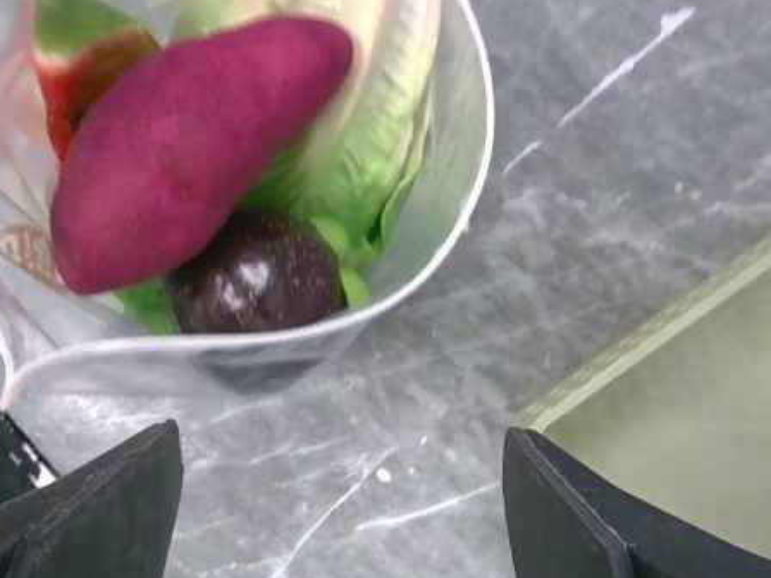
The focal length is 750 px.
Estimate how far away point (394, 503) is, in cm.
40.8
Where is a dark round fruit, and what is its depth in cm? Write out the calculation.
Location: (259, 282)
Edge pixels: (170, 282), (335, 262)
Span in pixels = sqrt((335 - 170)^2 + (282 - 262)^2) = 166 px
Real span ≈ 5.3 cm
Distance from the camera = focal length * real span / span in pixels = 750 * 5.3 / 166 = 23.9 cm
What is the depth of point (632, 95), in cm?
41.0
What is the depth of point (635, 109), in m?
0.41
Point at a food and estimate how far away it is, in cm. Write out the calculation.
Location: (183, 135)
Edge pixels: (61, 277), (283, 18)
Span in pixels = sqrt((283 - 61)^2 + (277 - 18)^2) = 341 px
Real span ≈ 10.1 cm
Distance from the camera = focal length * real span / span in pixels = 750 * 10.1 / 341 = 22.2 cm
